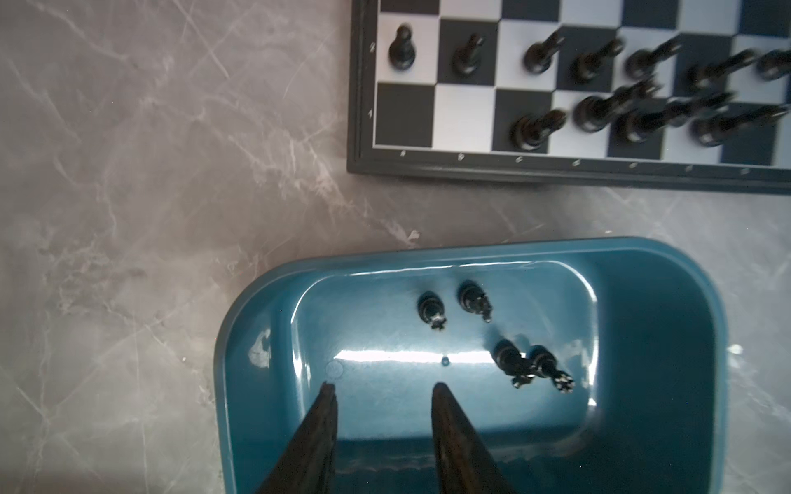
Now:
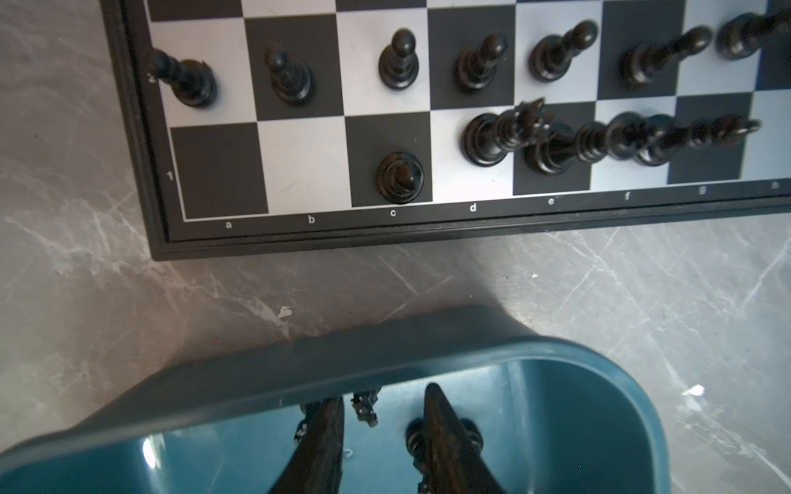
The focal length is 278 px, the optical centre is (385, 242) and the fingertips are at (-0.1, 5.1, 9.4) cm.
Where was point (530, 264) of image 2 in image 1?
[606, 222]
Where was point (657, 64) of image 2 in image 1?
[718, 73]
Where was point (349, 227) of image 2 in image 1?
[488, 165]
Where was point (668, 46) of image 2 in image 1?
[725, 62]
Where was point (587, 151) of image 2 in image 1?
[674, 119]
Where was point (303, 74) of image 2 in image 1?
[478, 55]
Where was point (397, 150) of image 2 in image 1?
[529, 114]
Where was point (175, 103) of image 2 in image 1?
[385, 65]
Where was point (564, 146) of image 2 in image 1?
[655, 118]
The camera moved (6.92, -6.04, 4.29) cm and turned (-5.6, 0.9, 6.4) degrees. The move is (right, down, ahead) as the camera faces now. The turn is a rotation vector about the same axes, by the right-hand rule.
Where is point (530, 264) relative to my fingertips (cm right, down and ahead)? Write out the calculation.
Same point in image 1: (606, 222)
Lens distortion: small
Without the rotation = (606, 222) rotated by (5.6, -0.9, -6.4) degrees = (597, 170)
Parallax in y = 170 - 264 = -94 px
Pixels from centre = 170 - 242 = -72 px
Depth = (focal length · move down - pixels from centre · move ahead) / parallax = (278 · (-6.04) - (-72) · 4.29) / (-94) = (-1679.12 - (-308.88)) / (-94) = -1370.24 / (-94) = 14.6 cm
Right of the camera = (x - centre x) · depth / focal length = (530 - 385) · 14.6 / 278 = 7.6 cm
Down from the camera = (y - centre y) · depth / focal length = (264 - 242) · 14.6 / 278 = 1.2 cm
Offset = (right, down, depth) - fingertips = (7.6, 1.2, 14.6) - (-0.1, 5.1, 9.4) = (7.7, -3.9, 5.2) cm
Between the fingers? no
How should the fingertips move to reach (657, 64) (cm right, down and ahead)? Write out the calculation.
Same point in image 1: (718, 73)
Lens distortion: small, but non-square pixels can throw off triangulation
Depth ≈ 10.8 cm
Right of the camera ≈ 10.6 cm
Down from the camera ≈ -6.5 cm
Offset = (right, down, depth) - fingertips = (10.6, -6.5, 10.8) - (-0.1, 5.1, 9.4) = (10.7, -11.6, 1.4) cm
Between the fingers? no
